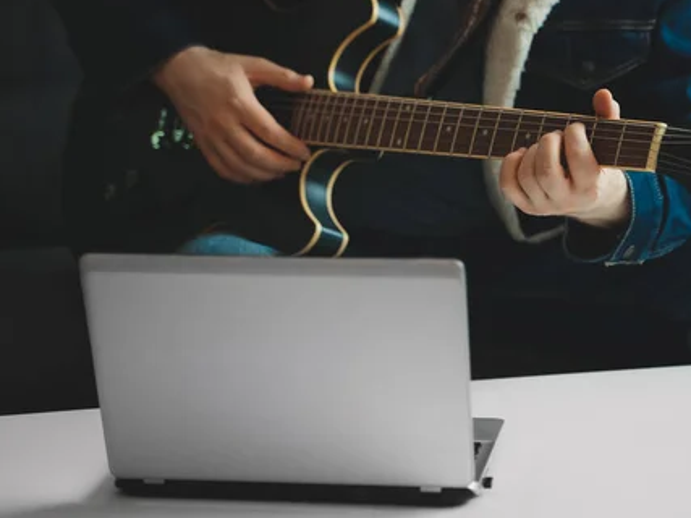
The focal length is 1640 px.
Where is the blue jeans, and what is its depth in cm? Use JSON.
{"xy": [674, 285], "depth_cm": 197.7}
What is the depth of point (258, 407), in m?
1.378
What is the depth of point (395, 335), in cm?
135.0
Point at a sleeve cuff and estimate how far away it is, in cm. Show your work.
Position in the image: (625, 238)
Edge pixels: (575, 259), (661, 196)
Span in the image = √((661 - 575)² + (259 - 196)²) = 107 px
True span ≈ 11.7 cm
Distance from the camera = focal length × true span / span in the image = 1640 × 11.7 / 107 = 179.3 cm
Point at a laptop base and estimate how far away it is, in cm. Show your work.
Position in the image: (332, 492)
Edge pixels: (122, 492), (487, 473)
Span in the image = √((487 - 122)² + (492 - 473)²) = 365 px
True span ≈ 31.5 cm
Distance from the camera = focal length × true span / span in the image = 1640 × 31.5 / 365 = 141.5 cm
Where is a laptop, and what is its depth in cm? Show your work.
Position in the image: (285, 377)
Edge pixels: (94, 352), (502, 423)
Span in the image = √((502 - 94)² + (423 - 352)²) = 414 px
True span ≈ 34.5 cm
Distance from the camera = focal length × true span / span in the image = 1640 × 34.5 / 414 = 136.7 cm
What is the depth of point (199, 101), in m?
2.014
